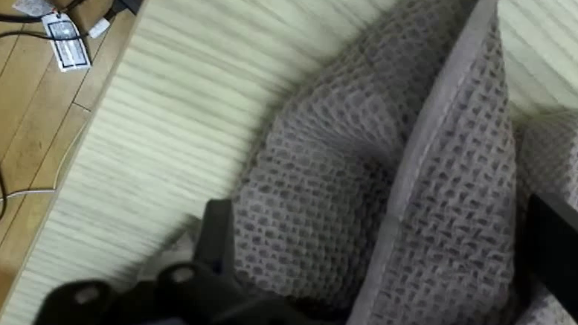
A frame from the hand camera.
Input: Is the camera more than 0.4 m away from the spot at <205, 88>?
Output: no
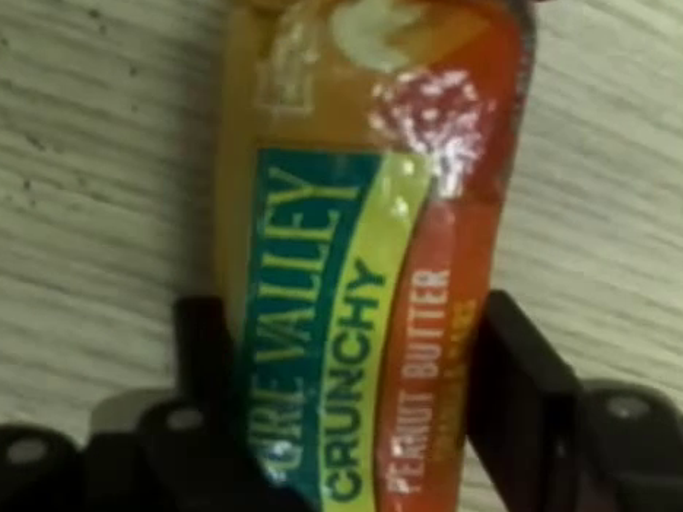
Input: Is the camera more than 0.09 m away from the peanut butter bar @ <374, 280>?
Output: yes
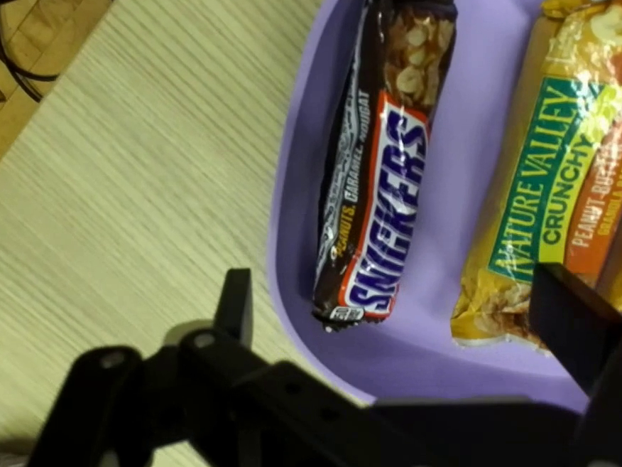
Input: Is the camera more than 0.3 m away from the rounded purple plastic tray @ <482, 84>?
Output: no
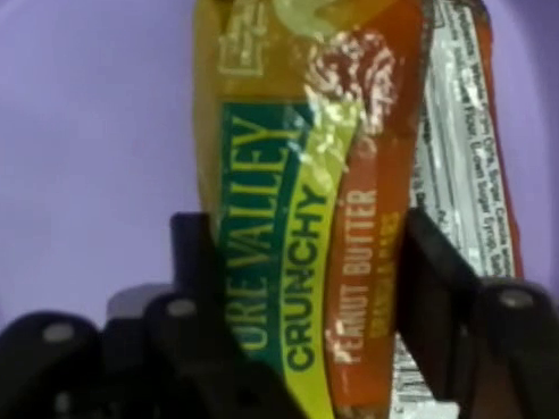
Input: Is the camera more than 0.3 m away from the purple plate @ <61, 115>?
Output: no
